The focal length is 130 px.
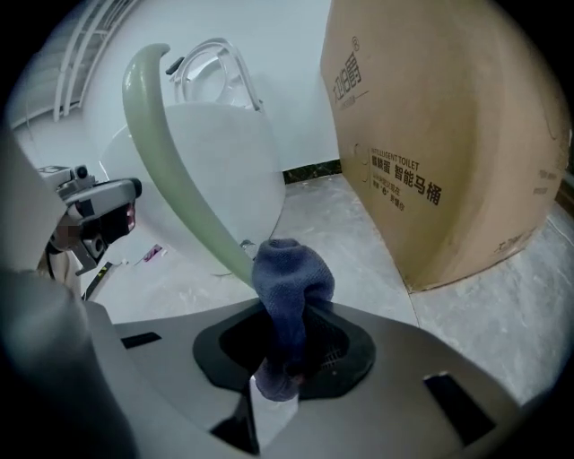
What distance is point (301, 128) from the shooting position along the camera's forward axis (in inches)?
26.86

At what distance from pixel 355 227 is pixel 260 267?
1.256 feet

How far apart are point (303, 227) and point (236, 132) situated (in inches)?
14.09

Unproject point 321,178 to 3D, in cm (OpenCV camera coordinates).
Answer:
(21.0, -32.7, 82.0)

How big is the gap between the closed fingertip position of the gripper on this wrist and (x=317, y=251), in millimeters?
276

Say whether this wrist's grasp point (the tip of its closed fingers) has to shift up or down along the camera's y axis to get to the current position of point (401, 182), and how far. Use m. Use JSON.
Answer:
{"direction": "up", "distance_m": 0.141}

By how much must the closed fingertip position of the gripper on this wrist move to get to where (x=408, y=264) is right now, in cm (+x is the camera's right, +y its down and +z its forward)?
(24.4, 1.6, 10.6)

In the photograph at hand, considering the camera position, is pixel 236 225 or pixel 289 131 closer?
pixel 236 225

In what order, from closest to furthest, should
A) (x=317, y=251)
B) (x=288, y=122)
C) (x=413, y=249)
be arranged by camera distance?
(x=413, y=249), (x=317, y=251), (x=288, y=122)

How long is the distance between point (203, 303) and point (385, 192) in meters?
0.55

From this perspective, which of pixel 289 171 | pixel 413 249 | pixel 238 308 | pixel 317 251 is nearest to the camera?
pixel 238 308

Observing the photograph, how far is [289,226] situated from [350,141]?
1.317ft

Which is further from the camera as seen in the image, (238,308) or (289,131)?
(289,131)

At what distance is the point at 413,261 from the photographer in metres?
0.19

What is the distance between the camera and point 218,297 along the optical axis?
12.80 inches

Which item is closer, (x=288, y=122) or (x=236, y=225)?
(x=236, y=225)

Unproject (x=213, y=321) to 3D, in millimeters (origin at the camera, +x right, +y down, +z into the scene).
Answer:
(-41, 50, 60)

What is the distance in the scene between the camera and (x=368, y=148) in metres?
0.30

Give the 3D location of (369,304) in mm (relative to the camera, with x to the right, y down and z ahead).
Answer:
(155, 143, 220)

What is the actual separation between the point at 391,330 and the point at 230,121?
1.443ft

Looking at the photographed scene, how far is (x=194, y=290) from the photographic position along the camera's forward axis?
36.2 centimetres

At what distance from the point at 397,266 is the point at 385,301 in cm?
9.1

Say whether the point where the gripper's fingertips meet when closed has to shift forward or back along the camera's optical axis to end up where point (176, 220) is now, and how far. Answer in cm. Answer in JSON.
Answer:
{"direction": "forward", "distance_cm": 11.2}

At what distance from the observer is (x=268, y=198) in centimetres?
46.4

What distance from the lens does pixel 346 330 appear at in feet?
0.18

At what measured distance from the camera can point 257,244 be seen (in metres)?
0.39

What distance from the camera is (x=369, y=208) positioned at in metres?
0.41
